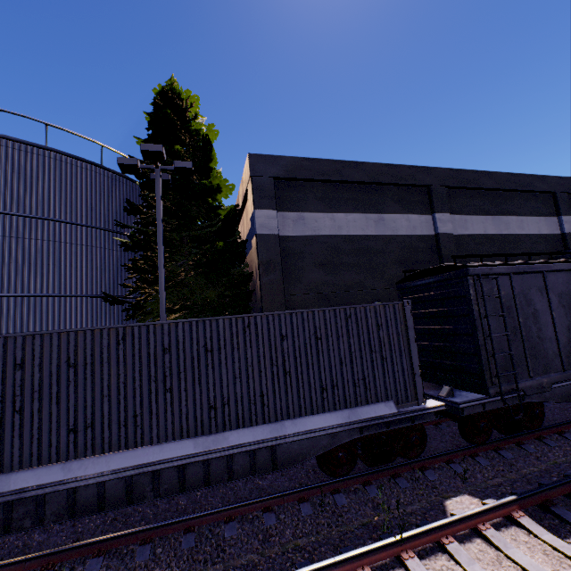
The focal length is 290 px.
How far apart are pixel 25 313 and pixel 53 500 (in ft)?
27.4

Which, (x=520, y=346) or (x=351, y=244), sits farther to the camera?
(x=351, y=244)

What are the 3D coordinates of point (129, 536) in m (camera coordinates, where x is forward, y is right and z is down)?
(5.39, -2.94, 4.74)

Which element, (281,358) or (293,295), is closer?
(281,358)

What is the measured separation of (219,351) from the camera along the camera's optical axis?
617cm

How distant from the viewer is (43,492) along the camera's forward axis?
4.88 m

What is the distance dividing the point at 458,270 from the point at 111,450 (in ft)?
30.4

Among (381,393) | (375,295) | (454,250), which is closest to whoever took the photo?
(381,393)

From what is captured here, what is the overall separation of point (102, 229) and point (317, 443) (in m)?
12.8

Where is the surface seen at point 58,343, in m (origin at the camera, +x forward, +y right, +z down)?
(5.44, -4.32, 1.10)

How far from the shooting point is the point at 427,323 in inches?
364

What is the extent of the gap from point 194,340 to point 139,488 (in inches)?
112

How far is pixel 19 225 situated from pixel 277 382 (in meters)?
11.8

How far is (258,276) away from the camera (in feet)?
37.3

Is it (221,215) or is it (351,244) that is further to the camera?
(221,215)

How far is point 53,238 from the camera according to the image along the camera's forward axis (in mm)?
11508

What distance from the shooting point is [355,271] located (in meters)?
12.7

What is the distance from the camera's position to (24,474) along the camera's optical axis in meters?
4.96

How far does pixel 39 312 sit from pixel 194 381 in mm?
8997

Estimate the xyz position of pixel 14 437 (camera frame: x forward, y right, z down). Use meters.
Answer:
(5.05, -4.79, 2.69)

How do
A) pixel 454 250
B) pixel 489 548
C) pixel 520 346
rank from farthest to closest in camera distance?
pixel 454 250 > pixel 520 346 > pixel 489 548

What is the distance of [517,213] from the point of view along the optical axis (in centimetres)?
1595

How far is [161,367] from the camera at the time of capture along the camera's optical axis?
585 centimetres
